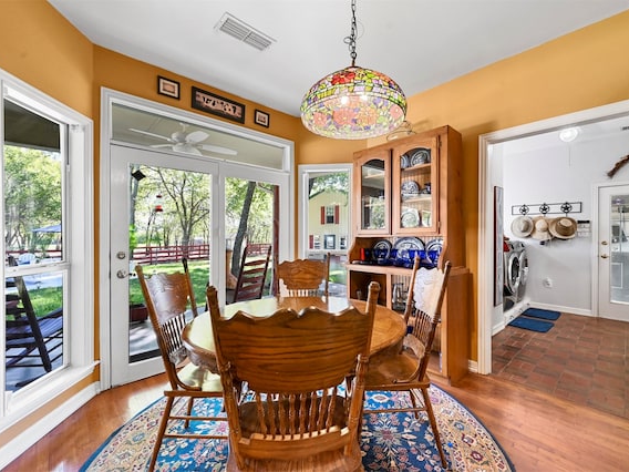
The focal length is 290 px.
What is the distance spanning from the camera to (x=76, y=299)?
231cm

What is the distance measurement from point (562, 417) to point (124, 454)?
2.80 meters

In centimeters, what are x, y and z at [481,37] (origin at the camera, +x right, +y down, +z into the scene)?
(127, -152, 219)

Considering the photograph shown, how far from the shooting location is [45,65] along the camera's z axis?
77.2 inches

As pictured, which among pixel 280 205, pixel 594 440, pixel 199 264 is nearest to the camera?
pixel 594 440

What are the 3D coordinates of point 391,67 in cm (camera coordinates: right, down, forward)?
(70, -153, 264)

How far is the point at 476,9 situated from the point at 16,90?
2.88 metres

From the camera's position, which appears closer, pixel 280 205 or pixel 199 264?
pixel 199 264

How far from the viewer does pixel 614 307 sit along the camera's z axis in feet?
13.5

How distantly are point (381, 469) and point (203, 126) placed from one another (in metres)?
3.16

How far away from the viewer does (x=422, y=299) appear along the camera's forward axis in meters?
1.94

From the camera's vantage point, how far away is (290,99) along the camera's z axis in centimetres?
330

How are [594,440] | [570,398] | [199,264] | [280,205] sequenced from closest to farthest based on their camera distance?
[594,440]
[570,398]
[199,264]
[280,205]

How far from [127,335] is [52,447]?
85cm

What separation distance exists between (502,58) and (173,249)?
133 inches

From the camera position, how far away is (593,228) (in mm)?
4276

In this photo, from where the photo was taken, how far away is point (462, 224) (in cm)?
268

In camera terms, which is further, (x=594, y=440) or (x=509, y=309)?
(x=509, y=309)

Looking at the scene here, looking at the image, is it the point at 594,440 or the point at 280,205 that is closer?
the point at 594,440

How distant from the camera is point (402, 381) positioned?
1.60 meters

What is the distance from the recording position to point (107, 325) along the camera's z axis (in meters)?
2.46

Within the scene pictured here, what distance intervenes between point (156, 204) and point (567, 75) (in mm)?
3523

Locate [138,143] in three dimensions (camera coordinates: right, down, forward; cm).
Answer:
(-153, -81, 264)
